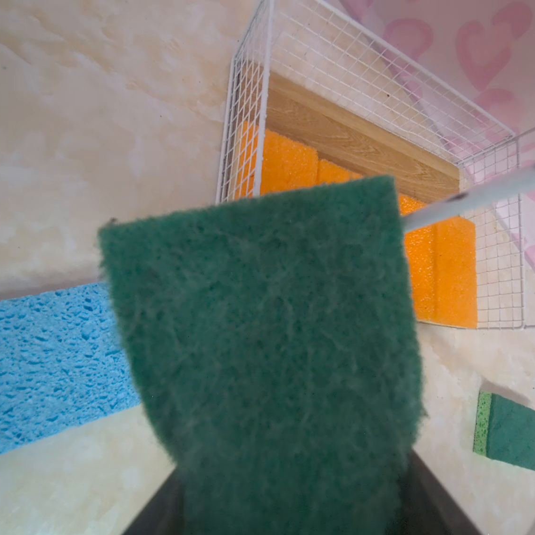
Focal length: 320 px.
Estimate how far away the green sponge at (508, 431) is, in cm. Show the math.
Physical span ≈ 6.9 cm
Edge pixels: (501, 460), (517, 403)
Span in the image = sqrt((517 - 501)^2 + (460 - 403)^2) = 59 px
Distance from the camera = focal length * physical span / span in the image = 320 * 6.9 / 59 = 37.4 cm
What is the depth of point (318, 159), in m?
0.295
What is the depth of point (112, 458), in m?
0.204
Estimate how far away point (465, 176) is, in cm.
43.8
